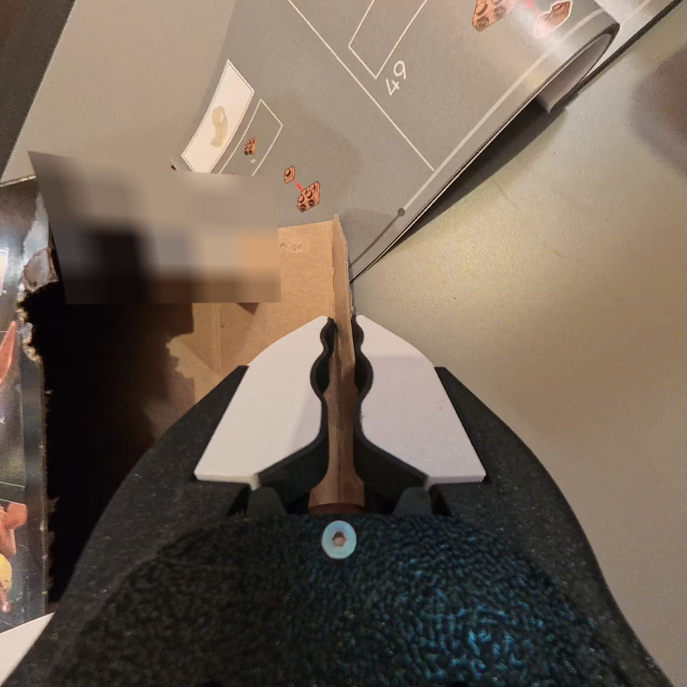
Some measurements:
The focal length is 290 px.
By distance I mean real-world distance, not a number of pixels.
### Distance between point [235, 327] and point [381, 113] please
Roughly is fine.
About 12 centimetres, straight-line.

### Check which of point [609, 98] and point [356, 544] is farther from the camera.
Point [609, 98] is more distant.

### Which lies at a shorter distance from the camera: point [668, 417] or point [126, 417]?
The closer one is point [668, 417].

### How far are point [668, 417] and point [356, 544] from each other? Roughly is fine.
Looks like 14 centimetres.

